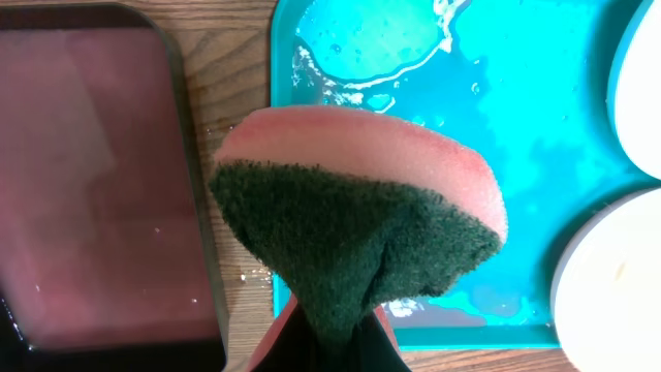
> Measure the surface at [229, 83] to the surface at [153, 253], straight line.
That's roughly 15.1 cm.
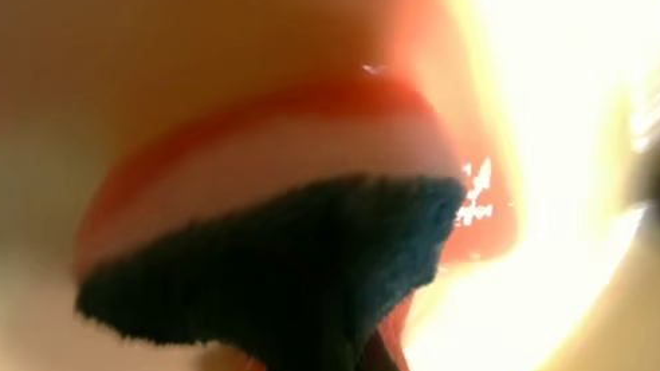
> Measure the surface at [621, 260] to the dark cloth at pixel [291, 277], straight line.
That's roughly 8.1 cm.
